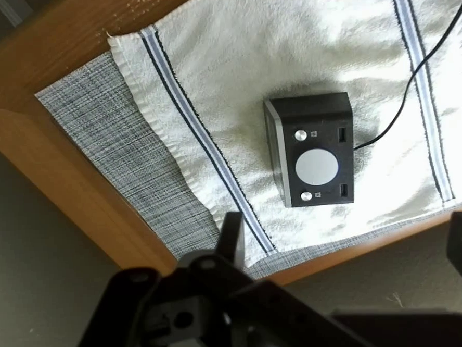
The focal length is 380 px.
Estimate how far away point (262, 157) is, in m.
0.424
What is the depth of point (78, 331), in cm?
65.1
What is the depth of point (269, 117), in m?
0.370
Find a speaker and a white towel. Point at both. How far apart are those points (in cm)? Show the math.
Speaker: at (316, 153), depth ≈ 35.2 cm
White towel: at (253, 54), depth ≈ 36.7 cm
Offset in the image plane ≈ 11.2 cm
Depth offset = 36.7 - 35.2 = 1.5 cm
Straight-line distance = sqrt(offset in the image plane^2 + depth offset^2) = sqrt(11.2^2 + 1.5^2) = 11.3 cm
